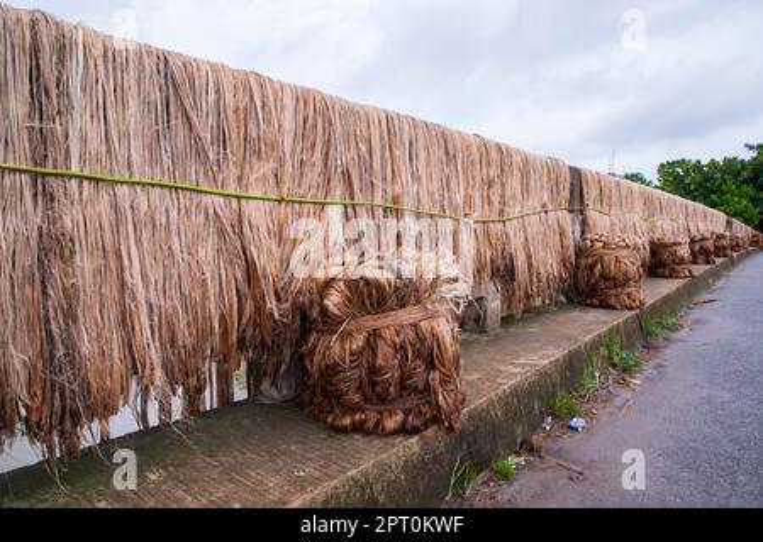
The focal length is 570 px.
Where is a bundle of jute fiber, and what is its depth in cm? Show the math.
Pixel: (384, 356)
Edges: (384, 434), (385, 275)
Span in the image = sqrt((385 - 384)^2 + (434 - 275)^2) = 159 px
Real span ≈ 52.9 cm
Distance from the camera = focal length * real span / span in the image = 570 * 52.9 / 159 = 189.6 cm
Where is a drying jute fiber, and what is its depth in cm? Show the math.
Pixel: (609, 273)
Edges: (592, 236), (624, 309)
Span in the image = sqrt((624 - 592)^2 + (309 - 236)^2) = 80 px
Real span ≈ 56.1 cm
Distance from the camera = focal length * real span / span in the image = 570 * 56.1 / 80 = 399.7 cm
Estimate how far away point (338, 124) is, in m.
2.147
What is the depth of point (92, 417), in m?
1.650
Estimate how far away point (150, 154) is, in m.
1.735
